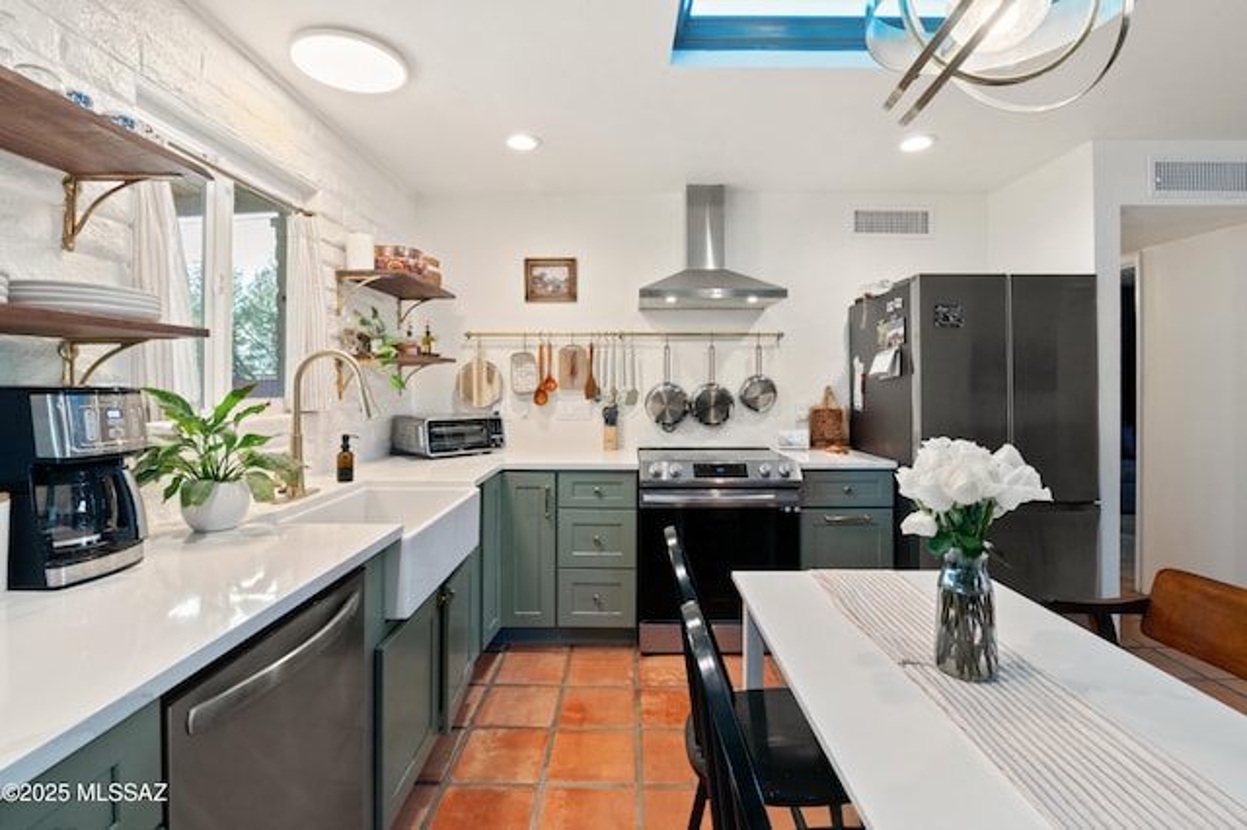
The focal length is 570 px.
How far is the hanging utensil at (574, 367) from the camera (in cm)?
336.9
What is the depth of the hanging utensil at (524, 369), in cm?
337.9
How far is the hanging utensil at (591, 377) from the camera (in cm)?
335.2
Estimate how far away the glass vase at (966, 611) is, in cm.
97.5
